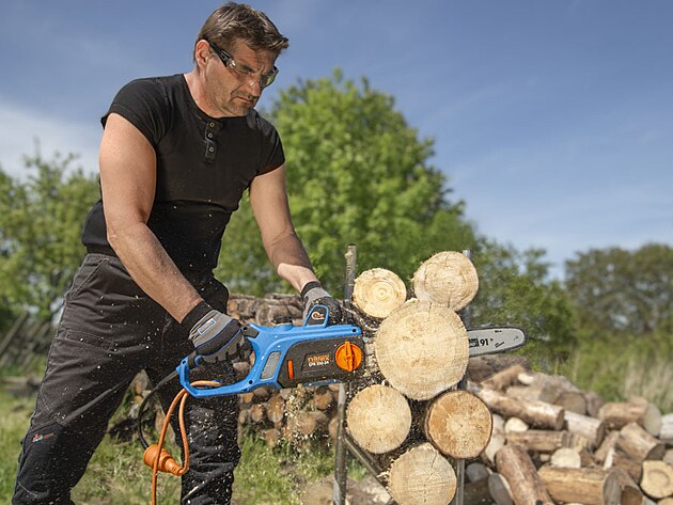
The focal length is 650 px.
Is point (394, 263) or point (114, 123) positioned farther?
point (394, 263)

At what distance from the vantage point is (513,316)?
359cm

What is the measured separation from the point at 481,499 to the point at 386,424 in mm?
1739

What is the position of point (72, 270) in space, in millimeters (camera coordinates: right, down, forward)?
(-6404, 440, 15695)

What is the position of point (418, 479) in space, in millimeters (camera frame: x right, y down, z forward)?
(364, 1014, 2887)

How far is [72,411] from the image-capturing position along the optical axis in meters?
2.43

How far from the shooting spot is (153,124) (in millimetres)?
2438

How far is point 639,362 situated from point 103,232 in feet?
29.1

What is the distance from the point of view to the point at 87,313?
8.28 ft

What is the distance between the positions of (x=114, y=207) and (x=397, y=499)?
1760 mm

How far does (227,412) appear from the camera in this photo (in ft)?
8.68

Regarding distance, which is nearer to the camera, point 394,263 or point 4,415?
point 394,263

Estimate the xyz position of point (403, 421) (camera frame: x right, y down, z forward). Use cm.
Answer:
(30, 76, 292)

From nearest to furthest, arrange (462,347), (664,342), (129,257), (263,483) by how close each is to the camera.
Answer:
(129,257) → (462,347) → (263,483) → (664,342)

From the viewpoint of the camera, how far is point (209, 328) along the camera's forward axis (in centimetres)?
220

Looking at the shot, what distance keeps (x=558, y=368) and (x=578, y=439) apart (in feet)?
4.29

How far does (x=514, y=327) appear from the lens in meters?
2.85

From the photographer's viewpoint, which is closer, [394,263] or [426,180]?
[394,263]

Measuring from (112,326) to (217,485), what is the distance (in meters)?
0.76

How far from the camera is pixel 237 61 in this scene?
2.47m

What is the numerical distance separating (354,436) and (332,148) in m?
11.2

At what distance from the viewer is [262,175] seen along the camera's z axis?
9.66ft

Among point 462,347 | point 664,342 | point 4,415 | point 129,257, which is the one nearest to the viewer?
point 129,257
